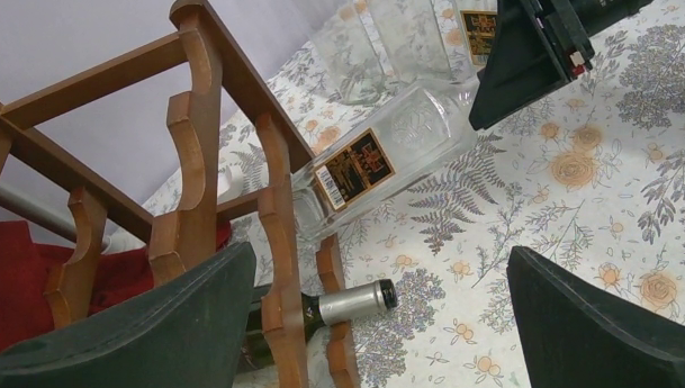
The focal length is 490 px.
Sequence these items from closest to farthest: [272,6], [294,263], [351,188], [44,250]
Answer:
1. [294,263]
2. [351,188]
3. [44,250]
4. [272,6]

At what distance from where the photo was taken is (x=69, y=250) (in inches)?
21.71

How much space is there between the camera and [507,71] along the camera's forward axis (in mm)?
349

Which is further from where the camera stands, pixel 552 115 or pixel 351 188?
pixel 552 115

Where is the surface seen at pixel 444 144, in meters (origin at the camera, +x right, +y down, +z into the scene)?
(0.083, -0.040, 0.384)

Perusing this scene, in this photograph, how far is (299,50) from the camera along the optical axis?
30.14 inches

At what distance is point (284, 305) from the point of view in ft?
1.11

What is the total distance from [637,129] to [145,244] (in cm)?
56.8

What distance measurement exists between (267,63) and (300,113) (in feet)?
0.41

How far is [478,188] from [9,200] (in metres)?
0.48

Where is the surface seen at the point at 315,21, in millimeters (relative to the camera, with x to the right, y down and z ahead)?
(-29, -194, 551)

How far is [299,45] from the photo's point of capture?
773mm

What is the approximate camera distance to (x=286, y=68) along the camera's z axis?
0.75 meters

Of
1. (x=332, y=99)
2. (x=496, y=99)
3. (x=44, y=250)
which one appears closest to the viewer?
(x=496, y=99)

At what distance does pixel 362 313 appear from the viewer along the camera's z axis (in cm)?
43.8

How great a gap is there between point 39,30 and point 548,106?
555 mm

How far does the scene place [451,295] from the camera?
0.45 metres

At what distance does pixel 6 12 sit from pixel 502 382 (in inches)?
23.39

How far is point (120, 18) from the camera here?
23.24 inches

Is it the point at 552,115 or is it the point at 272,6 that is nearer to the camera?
the point at 552,115

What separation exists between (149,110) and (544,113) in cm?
49.8

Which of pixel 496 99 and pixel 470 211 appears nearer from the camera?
pixel 496 99

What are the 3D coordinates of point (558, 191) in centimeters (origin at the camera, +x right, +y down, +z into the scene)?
(21.4, -0.2, 46.0)
